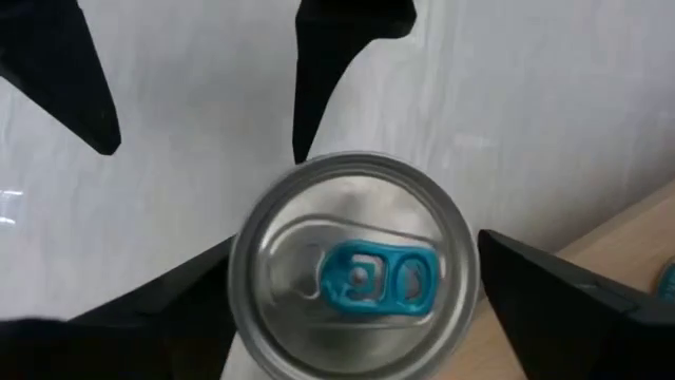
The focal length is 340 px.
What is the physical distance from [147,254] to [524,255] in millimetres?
192

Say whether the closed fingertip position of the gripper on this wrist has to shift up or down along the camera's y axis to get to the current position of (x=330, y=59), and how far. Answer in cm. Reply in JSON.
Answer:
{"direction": "up", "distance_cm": 5.7}

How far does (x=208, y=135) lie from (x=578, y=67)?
0.237m

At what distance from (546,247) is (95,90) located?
10.06 inches

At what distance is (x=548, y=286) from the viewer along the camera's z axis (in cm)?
7.9

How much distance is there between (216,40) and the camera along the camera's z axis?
198mm

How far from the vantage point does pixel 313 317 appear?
0.077m

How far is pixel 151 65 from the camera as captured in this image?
0.194m

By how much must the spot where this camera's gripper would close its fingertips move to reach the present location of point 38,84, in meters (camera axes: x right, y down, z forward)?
(-0.107, -0.052, 0.000)

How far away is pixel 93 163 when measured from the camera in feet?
0.630

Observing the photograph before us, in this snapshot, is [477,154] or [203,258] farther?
[477,154]

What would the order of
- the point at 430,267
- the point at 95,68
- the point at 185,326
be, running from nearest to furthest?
1. the point at 185,326
2. the point at 430,267
3. the point at 95,68

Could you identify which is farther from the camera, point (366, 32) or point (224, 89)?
point (224, 89)

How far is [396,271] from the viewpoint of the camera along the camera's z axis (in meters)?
0.082

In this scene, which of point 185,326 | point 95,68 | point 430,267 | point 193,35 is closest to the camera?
point 185,326

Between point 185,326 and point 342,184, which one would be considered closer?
point 185,326

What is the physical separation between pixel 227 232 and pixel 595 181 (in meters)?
0.237

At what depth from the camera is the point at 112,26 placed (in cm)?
19.2

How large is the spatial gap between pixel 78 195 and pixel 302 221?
0.576 ft

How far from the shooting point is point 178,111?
0.196 meters

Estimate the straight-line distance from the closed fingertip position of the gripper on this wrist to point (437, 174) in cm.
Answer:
11.8

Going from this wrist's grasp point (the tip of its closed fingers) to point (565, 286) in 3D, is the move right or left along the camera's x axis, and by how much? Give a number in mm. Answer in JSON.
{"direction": "right", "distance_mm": 39}

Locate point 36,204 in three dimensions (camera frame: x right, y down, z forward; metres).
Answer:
(-0.168, 0.008, 0.190)

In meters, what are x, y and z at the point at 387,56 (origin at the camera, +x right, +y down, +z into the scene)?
(0.031, -0.081, 0.208)

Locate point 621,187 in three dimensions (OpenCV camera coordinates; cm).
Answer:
(18.9, -0.2, 22.5)

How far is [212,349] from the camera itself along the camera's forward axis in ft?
0.244

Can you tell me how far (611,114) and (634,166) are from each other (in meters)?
0.038
